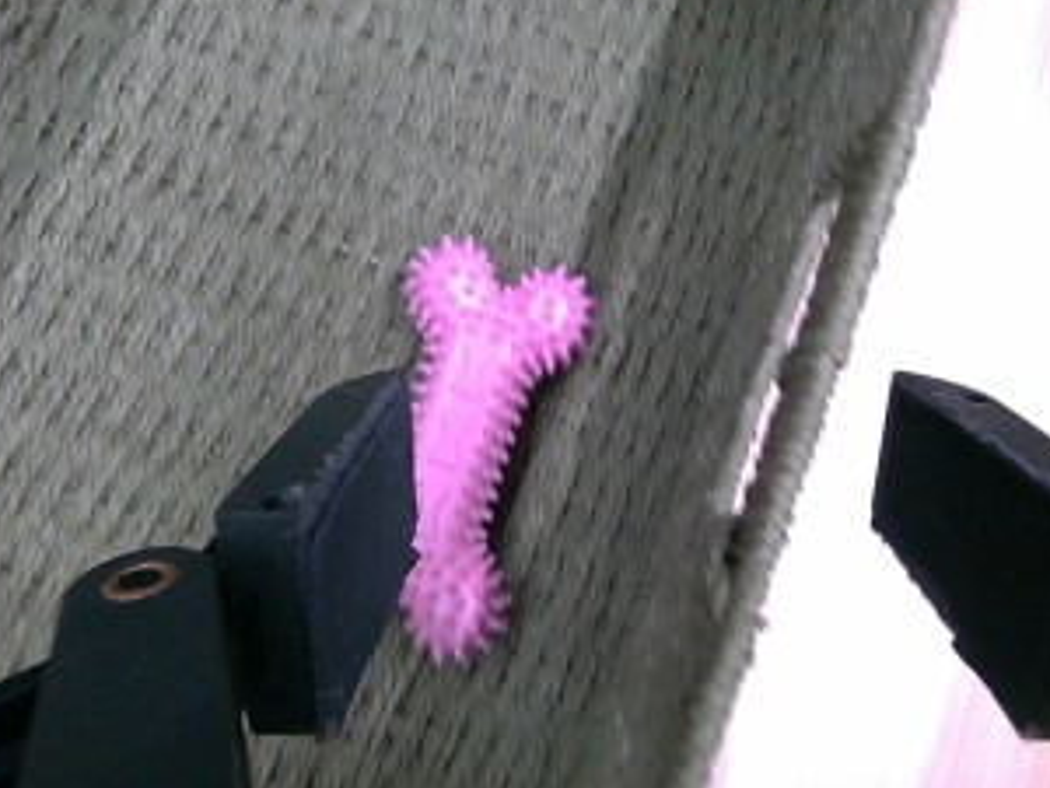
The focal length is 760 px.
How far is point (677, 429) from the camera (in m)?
0.245
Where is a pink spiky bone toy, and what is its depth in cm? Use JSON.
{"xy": [474, 436], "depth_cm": 21.4}
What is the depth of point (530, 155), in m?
0.258
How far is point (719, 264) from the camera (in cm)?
25.4
